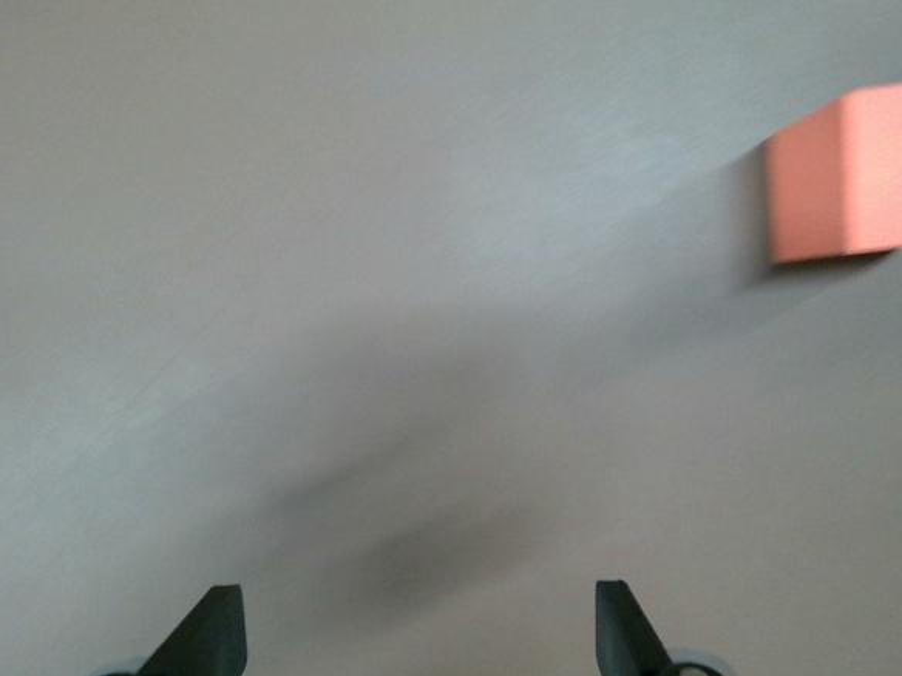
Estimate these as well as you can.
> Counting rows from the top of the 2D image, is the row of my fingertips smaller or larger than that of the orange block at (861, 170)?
larger
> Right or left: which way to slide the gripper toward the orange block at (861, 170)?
right
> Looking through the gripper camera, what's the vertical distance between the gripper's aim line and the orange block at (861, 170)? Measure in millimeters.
up: 129
